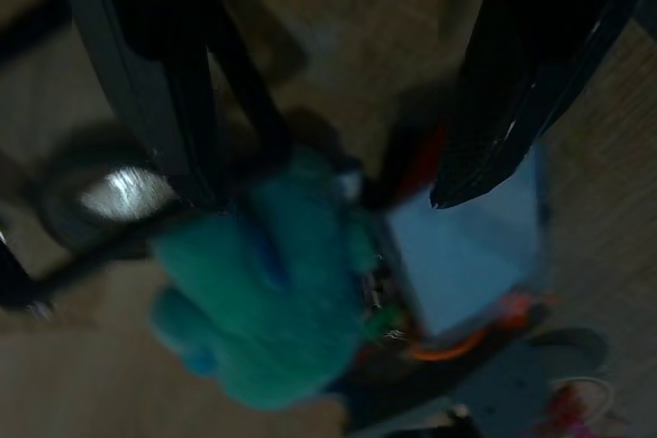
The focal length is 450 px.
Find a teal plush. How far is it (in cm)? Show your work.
Location: (274, 340)
Endpoints: (178, 353), (367, 231)
Size in pixels = sqrt((367 - 178)^2 + (353 - 231)^2) = 225 px
Actual size: about 7.7 cm
Depth = focal length * actual size / size in pixels = 450 * 7.7 / 225 = 15.4 cm
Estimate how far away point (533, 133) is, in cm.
7.8
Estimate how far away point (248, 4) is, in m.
0.120
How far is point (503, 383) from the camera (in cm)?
21.4
